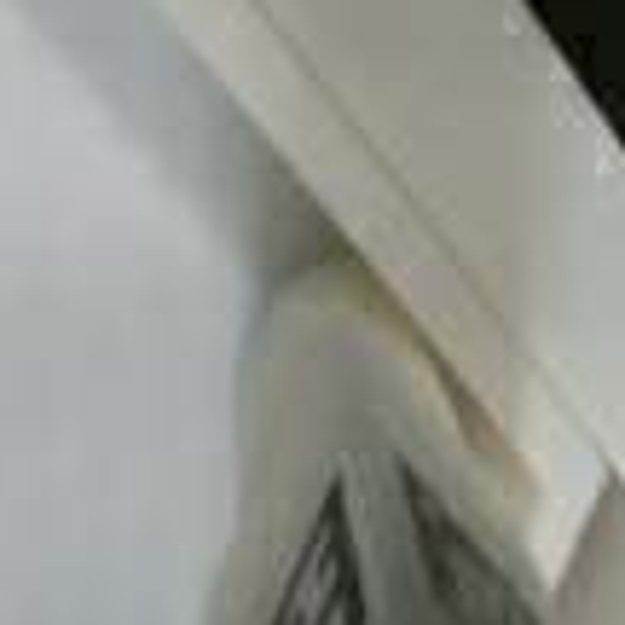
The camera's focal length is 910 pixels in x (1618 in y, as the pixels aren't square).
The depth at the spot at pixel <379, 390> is 4 in.
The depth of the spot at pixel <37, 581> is 6 in.
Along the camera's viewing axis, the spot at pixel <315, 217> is 5 in out.
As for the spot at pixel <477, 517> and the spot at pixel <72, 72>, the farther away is the spot at pixel <72, 72>.
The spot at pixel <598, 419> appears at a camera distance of 5 in.
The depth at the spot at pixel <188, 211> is 5 in.
